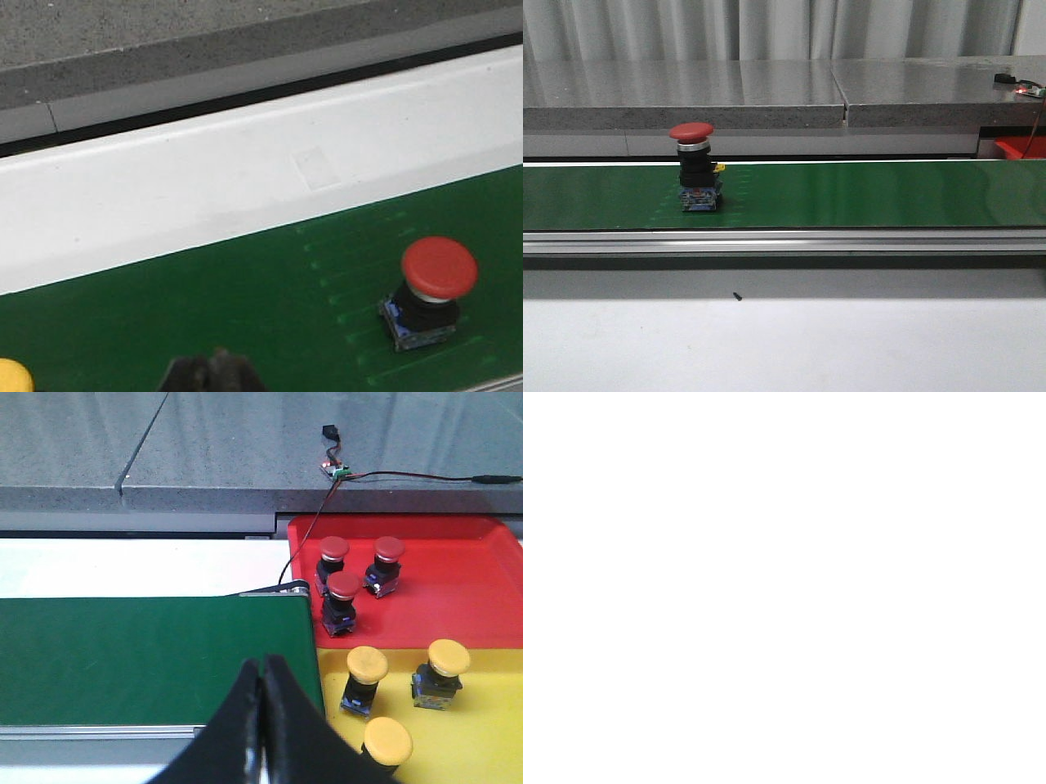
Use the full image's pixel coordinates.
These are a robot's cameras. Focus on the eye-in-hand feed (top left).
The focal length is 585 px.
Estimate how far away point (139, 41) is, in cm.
49.8
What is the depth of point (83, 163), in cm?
55.4
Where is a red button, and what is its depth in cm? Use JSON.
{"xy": [433, 289], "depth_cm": 31.7}
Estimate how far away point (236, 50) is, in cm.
52.3
